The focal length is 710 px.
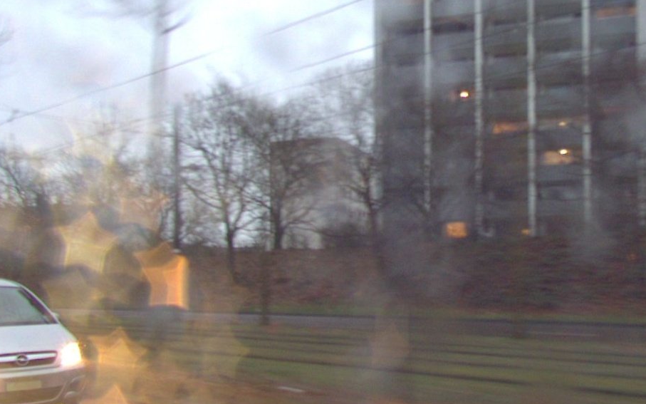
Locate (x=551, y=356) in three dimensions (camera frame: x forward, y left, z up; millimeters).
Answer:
(12855, -4329, -2828)

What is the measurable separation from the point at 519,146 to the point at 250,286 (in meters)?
27.4

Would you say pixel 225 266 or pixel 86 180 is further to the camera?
pixel 86 180

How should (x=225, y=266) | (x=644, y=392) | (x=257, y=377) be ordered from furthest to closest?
(x=225, y=266) → (x=257, y=377) → (x=644, y=392)

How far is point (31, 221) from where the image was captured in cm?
6427

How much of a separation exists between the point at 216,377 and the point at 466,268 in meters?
25.4

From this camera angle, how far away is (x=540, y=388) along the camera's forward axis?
8.69 meters

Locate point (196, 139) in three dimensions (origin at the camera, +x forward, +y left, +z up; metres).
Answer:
(47.07, 7.82, 3.74)

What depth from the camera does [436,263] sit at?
35943 millimetres

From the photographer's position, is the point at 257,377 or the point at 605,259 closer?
the point at 257,377

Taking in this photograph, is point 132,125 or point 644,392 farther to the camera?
point 132,125

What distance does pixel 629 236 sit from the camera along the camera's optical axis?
29933 mm

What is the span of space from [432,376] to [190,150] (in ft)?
112

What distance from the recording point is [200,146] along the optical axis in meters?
46.1

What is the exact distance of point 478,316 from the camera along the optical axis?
28.8 m

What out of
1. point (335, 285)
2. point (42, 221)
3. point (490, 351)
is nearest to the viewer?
point (490, 351)

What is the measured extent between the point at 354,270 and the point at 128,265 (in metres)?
26.8

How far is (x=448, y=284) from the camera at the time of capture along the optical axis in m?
33.2

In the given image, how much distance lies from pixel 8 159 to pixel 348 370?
33.8m

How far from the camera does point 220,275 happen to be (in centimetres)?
4756

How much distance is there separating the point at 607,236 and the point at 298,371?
23997mm

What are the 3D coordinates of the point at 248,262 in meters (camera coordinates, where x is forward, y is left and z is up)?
(48.60, 4.87, -3.99)

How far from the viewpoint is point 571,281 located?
93.2ft
